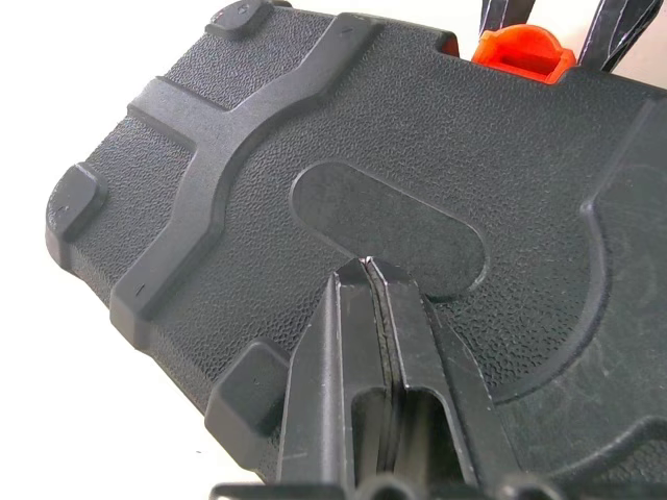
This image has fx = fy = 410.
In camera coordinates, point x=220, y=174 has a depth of 13.8 centimetres.
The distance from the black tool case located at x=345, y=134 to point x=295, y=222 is 3.4 centimetres.
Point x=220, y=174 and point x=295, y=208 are 3.2 centimetres apart.
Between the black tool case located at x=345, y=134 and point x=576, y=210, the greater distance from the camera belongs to the black tool case located at x=345, y=134.
